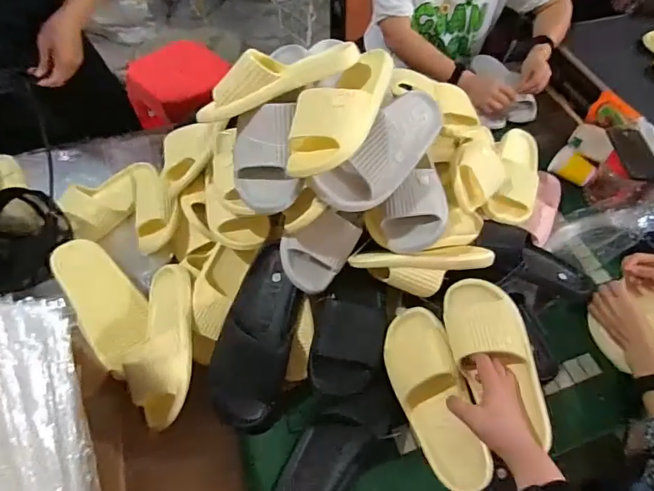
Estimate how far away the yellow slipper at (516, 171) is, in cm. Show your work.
Opposite edges: (522, 129), (502, 223)
Physical size across the view: about 20.1 cm
Size in pixels = sqrt((522 - 502)^2 + (223 - 129)^2) = 96 px
Focal length: about 450 px
Depth = focal length * physical size / size in pixels = 450 * 20.1 / 96 = 94.2 cm
